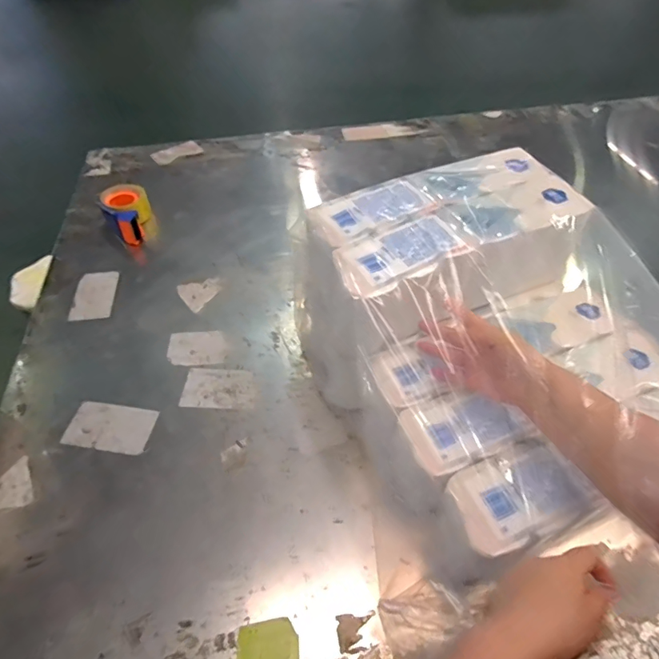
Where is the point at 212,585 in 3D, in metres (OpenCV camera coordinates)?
(-0.145, 0.315, 0.552)

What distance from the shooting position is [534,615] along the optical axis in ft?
1.212

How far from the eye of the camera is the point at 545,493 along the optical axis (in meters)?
0.484

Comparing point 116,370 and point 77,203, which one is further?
point 77,203

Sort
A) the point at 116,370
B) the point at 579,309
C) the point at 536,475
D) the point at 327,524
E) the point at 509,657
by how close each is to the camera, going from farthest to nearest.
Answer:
the point at 116,370 → the point at 579,309 → the point at 327,524 → the point at 536,475 → the point at 509,657

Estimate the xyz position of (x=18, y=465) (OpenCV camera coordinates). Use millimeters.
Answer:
(-456, 200, 656)

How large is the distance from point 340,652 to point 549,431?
340 millimetres

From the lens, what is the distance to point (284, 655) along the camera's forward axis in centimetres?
50.5

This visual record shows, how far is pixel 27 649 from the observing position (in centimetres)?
50.7

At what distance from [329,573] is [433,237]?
43.8 cm

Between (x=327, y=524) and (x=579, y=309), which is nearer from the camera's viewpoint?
(x=327, y=524)

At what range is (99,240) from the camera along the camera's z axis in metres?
0.964

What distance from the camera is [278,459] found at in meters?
0.650

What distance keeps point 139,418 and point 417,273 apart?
0.481 meters

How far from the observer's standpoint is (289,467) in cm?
64.2

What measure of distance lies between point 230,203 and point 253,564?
2.558ft

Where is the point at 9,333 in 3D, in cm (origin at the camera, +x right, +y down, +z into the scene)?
(-99.5, 1.1, 139.4)

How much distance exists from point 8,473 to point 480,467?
25.79 inches

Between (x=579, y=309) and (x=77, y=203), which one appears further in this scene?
(x=77, y=203)

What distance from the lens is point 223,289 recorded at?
874 millimetres

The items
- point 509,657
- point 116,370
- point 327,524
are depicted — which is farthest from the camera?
point 116,370

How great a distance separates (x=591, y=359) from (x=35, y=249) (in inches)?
85.41

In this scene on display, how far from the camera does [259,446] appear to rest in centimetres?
66.6
